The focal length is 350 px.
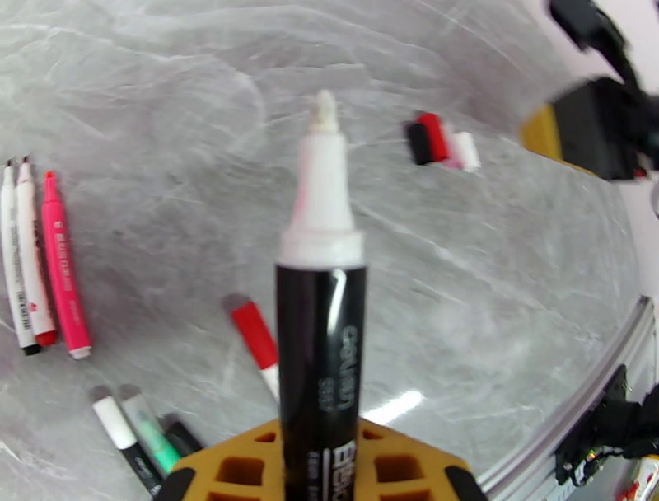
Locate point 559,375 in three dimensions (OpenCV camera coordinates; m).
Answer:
(0.248, 0.120, 0.280)

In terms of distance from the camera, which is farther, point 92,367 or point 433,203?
point 433,203

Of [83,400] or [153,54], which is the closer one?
[83,400]

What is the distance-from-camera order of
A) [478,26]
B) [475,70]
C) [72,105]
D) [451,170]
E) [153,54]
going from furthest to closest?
1. [478,26]
2. [475,70]
3. [451,170]
4. [153,54]
5. [72,105]

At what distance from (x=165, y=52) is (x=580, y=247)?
457 mm

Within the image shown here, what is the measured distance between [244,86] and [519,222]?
26.3cm

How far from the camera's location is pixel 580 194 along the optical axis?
330mm

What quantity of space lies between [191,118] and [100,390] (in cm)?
18.9

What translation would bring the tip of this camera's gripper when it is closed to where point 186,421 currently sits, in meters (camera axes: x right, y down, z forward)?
(-0.086, 0.050, 0.093)

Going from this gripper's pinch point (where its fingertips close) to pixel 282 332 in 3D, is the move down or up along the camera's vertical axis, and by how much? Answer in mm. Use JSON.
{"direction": "up", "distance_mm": 37}

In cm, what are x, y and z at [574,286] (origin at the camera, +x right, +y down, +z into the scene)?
(27.7, 2.8, 30.1)

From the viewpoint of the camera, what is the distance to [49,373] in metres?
0.158

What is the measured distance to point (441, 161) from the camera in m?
0.261

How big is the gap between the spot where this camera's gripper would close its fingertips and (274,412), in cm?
12.3

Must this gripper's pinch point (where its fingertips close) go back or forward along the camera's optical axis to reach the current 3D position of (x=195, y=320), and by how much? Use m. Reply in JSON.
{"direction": "forward", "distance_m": 0.104}

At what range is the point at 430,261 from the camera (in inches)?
9.67

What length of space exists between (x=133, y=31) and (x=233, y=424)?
308 mm

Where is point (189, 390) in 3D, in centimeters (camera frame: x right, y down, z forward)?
(-8.1, 7.8, 18.7)

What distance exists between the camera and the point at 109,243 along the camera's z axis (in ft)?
0.604

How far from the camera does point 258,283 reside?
20.8cm

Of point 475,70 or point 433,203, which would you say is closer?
point 433,203

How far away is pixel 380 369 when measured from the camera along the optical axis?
0.224 metres

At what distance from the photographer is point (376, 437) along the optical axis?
0.252 ft

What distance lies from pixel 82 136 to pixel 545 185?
0.424 metres

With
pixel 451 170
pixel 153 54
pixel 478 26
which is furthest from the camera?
pixel 478 26

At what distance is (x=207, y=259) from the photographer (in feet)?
0.661

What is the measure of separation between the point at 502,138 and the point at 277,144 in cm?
22.3
